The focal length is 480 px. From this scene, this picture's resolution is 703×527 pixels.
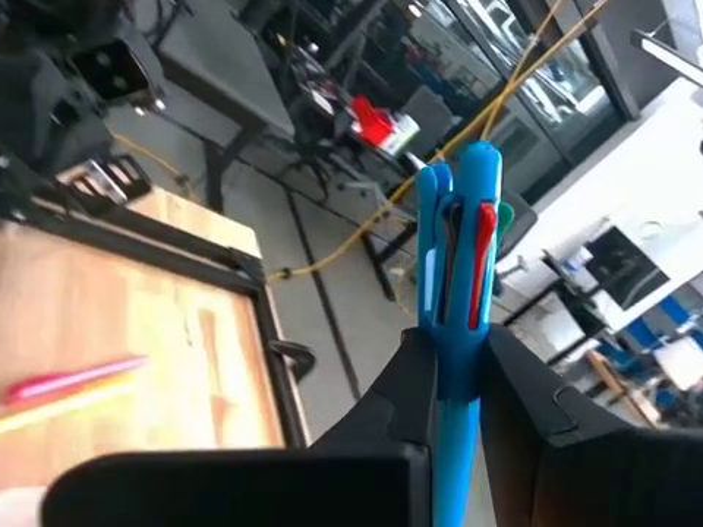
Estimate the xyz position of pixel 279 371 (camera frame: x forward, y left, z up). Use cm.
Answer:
(66.5, 9.7, -14.8)

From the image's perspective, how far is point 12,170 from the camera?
0.54 metres

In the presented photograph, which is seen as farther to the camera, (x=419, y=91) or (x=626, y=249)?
(x=419, y=91)

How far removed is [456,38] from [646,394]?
120.60 inches

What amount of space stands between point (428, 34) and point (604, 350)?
2.83 m

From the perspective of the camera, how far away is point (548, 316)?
11.724ft

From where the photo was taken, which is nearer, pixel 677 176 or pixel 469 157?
pixel 469 157

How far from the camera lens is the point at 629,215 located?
3.64 m

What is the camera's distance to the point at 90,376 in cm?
48.5

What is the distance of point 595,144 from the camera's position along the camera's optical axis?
3.70 metres

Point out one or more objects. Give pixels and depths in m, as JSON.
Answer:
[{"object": "blue pen", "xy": [454, 316], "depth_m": 0.096}]

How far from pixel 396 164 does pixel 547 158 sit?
1.75m

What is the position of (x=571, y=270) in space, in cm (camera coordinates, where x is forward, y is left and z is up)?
(350.2, -171.7, -5.2)

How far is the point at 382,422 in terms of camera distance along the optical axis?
0.06 metres

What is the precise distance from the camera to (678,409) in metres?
3.16

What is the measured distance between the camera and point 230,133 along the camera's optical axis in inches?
135.82

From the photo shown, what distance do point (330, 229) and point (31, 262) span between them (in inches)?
123.34

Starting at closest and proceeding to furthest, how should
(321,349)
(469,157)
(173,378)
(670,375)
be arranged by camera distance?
(469,157)
(173,378)
(321,349)
(670,375)
